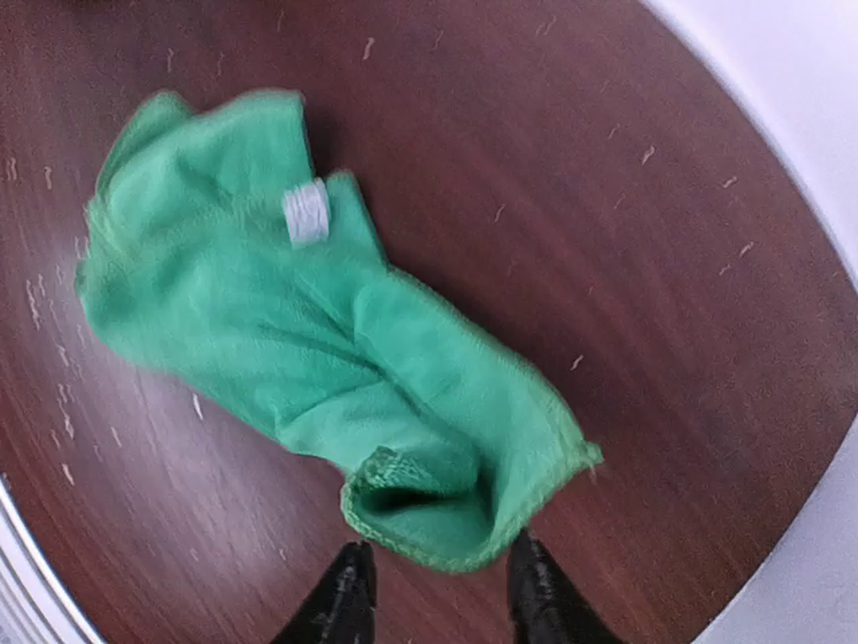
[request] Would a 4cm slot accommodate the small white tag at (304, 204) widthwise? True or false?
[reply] True
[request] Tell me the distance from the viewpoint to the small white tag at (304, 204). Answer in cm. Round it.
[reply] Around 25cm
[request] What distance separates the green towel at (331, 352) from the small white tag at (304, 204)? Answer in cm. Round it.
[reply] Around 9cm
